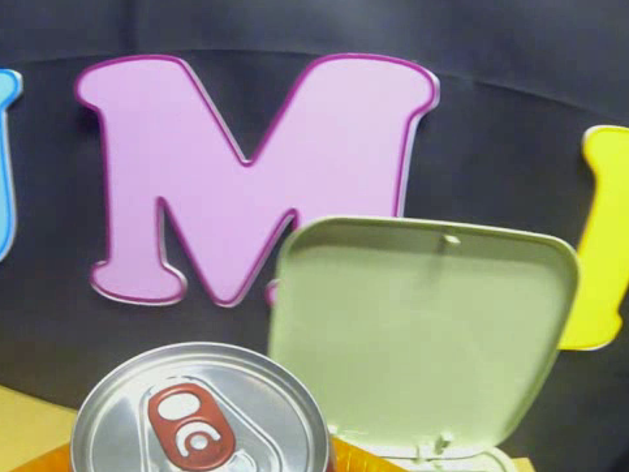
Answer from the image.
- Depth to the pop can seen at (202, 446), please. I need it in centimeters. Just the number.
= 7.1
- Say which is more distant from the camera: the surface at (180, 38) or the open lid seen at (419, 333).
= surface at (180, 38)
